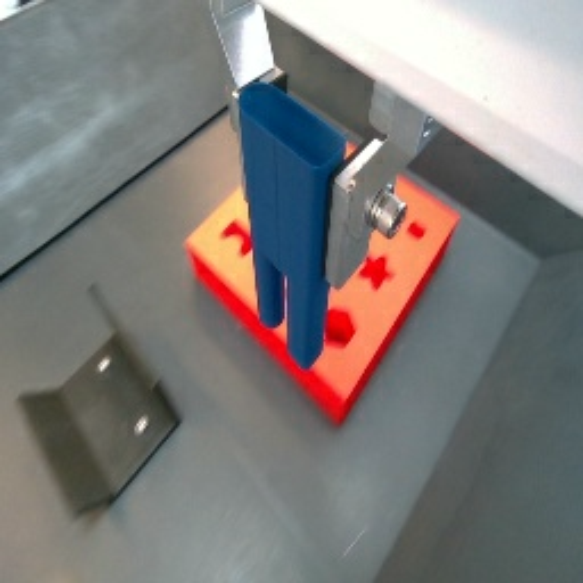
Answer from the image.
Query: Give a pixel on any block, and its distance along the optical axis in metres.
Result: (x=285, y=194), 0.12 m
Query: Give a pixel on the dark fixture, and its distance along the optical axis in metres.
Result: (x=103, y=424), 0.36 m
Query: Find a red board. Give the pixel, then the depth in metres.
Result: (x=365, y=342), 0.35 m
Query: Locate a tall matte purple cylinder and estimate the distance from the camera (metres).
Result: No tall matte purple cylinder visible
